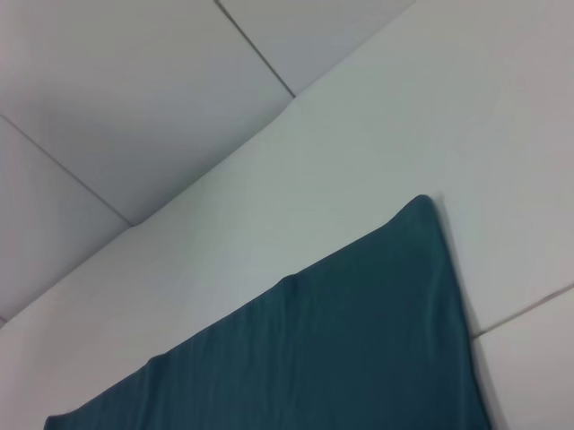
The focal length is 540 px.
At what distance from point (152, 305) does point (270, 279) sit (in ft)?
0.738

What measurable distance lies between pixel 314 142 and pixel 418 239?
298mm

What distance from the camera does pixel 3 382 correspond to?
90.7 centimetres

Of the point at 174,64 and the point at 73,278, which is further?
the point at 73,278

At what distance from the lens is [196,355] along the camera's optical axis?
555mm

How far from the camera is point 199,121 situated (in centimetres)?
87.6

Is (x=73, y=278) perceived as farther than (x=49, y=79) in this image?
Yes

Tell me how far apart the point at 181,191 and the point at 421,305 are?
2.072ft

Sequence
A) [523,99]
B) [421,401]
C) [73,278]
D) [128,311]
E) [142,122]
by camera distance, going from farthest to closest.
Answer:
[73,278], [142,122], [128,311], [523,99], [421,401]

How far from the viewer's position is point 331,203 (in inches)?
22.75

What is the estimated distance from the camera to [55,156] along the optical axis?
0.913m

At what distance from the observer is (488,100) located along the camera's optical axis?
51.3cm

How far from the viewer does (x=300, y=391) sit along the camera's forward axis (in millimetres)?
421

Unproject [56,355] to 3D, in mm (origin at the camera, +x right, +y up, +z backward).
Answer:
(-353, -208, -824)

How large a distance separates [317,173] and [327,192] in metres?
0.055

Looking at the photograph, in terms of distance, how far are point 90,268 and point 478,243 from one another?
788 mm

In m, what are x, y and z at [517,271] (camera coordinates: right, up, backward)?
(0.149, -0.036, -0.363)

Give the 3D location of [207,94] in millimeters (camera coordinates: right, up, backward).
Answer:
(-132, 192, -851)

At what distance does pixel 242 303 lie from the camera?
565 mm

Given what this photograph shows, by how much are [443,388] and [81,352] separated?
1.921ft

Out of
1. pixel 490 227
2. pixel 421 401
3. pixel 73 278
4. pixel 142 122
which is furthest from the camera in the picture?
pixel 73 278

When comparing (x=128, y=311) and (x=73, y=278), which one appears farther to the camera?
(x=73, y=278)

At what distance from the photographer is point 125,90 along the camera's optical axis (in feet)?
2.781
